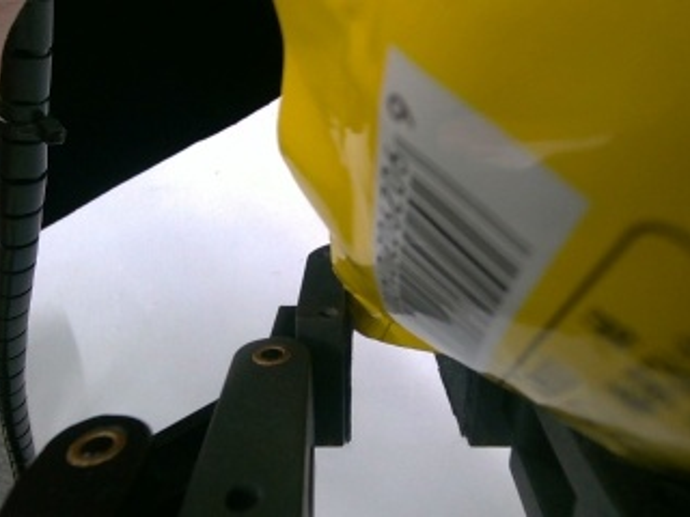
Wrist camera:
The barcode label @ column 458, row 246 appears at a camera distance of 2.1 inches.
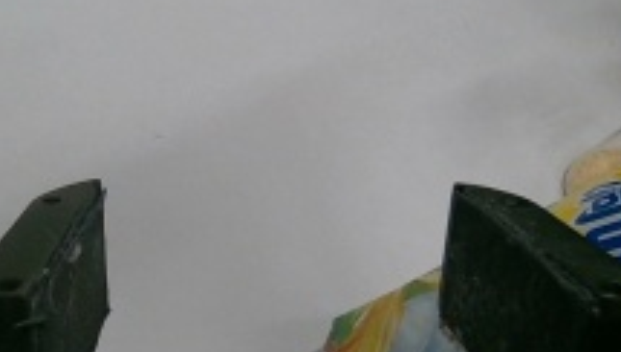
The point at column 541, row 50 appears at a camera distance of 16.9 inches.
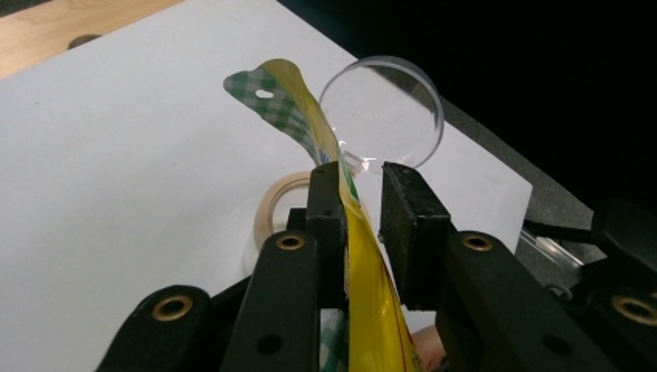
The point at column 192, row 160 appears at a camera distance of 12.5 inches.
